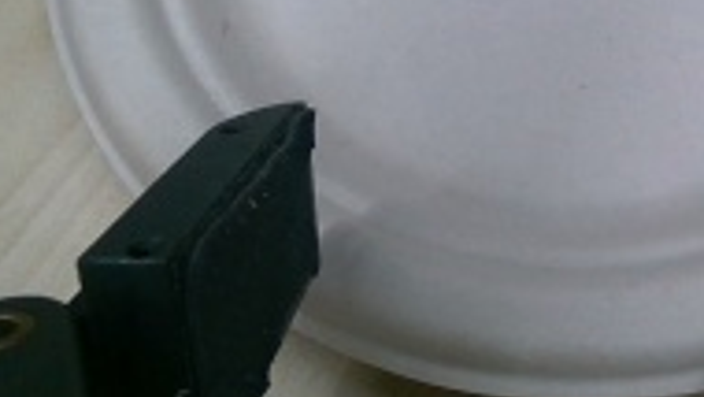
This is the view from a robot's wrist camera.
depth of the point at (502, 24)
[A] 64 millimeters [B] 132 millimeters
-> B
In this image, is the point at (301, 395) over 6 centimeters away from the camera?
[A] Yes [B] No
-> A
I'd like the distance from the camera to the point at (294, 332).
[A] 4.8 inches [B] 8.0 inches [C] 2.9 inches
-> A
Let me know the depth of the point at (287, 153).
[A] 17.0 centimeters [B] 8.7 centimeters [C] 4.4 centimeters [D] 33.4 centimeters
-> B
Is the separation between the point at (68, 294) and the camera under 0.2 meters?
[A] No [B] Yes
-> B
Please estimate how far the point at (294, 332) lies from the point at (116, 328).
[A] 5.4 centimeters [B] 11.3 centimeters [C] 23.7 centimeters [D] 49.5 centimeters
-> A
